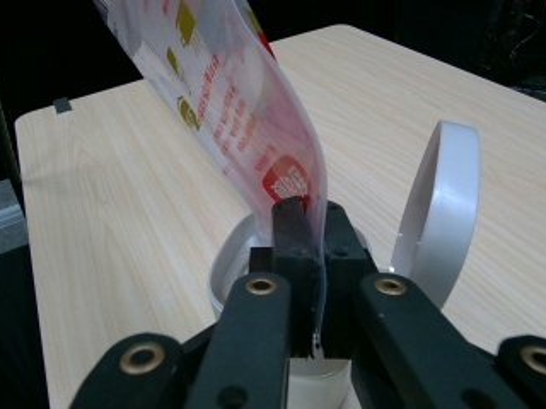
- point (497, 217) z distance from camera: 0.33 metres
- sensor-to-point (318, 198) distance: 0.10 metres
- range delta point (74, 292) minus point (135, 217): -0.06 metres
